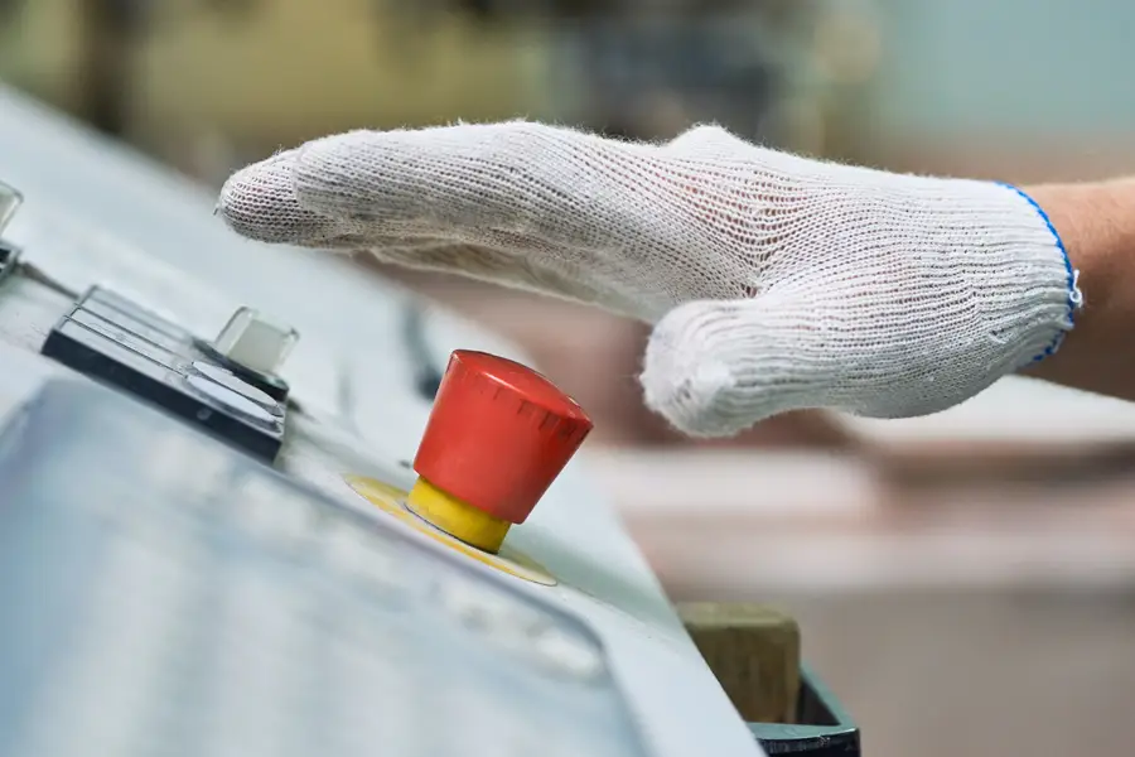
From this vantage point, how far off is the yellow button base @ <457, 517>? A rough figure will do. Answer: 41 centimetres
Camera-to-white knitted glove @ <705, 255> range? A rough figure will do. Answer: 45 centimetres
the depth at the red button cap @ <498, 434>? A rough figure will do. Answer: 41 centimetres
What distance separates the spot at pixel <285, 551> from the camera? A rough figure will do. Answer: 36 centimetres
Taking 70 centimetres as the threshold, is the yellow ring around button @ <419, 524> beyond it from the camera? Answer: no
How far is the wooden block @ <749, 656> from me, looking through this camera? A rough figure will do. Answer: 50 centimetres
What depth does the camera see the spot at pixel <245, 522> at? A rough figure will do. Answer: 36 centimetres
